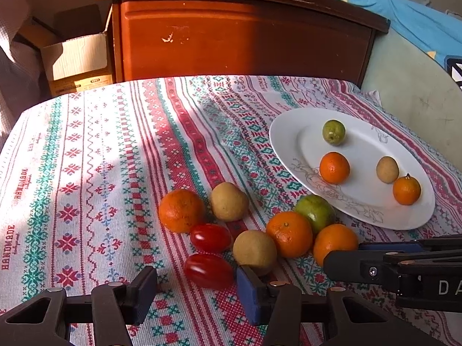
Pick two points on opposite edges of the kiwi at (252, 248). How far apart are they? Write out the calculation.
Physical size ≈ 3.0 cm
Opposite edges: (235, 239), (276, 261)
Apparent size = √((276 − 235)² + (261 − 239)²) = 47 px
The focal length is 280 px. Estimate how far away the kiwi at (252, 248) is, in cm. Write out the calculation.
Distance = focal length × physical size / apparent size = 280 × 3.0 / 47 = 17.9 cm
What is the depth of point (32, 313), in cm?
7.5
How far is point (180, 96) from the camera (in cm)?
34.0
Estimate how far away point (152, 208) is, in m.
0.211
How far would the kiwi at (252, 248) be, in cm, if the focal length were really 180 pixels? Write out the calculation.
Distance = focal length × physical size / apparent size = 180 × 3.0 / 47 = 11.5 cm
